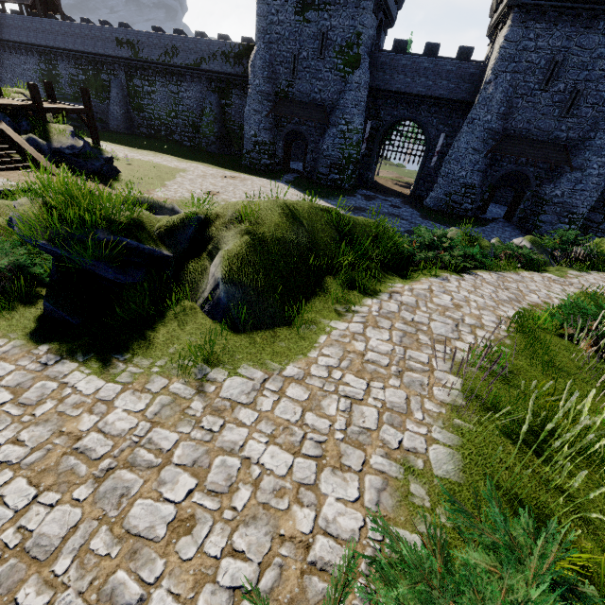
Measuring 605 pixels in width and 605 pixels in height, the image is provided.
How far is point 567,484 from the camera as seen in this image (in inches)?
136

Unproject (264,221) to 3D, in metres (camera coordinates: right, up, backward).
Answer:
(-0.86, 1.81, -6.76)

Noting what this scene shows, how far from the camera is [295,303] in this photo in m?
5.95

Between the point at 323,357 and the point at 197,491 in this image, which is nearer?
the point at 197,491

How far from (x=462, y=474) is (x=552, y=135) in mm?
30346

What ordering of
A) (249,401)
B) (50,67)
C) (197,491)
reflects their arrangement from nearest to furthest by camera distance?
(197,491), (249,401), (50,67)

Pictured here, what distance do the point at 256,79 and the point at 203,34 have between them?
13622 mm

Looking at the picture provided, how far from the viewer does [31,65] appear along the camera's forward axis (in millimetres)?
39594

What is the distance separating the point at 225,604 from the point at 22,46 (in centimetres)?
6091

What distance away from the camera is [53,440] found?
343 cm

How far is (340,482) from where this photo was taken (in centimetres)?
325

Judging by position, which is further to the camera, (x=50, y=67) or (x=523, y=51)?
(x=50, y=67)

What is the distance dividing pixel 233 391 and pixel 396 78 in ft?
107

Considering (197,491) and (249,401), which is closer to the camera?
(197,491)

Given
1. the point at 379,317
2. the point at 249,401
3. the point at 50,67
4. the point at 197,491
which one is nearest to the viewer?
the point at 197,491

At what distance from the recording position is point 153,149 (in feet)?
102

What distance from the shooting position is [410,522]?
9.75 ft

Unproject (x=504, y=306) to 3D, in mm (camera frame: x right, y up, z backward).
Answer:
(4842, -102, -7258)

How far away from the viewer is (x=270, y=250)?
6.26 m

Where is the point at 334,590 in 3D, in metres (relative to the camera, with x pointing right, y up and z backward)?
(0.24, -2.22, -2.33)

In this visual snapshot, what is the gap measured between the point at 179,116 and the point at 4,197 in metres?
33.4

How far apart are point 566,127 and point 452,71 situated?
32.9 feet

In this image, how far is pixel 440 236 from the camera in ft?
33.3
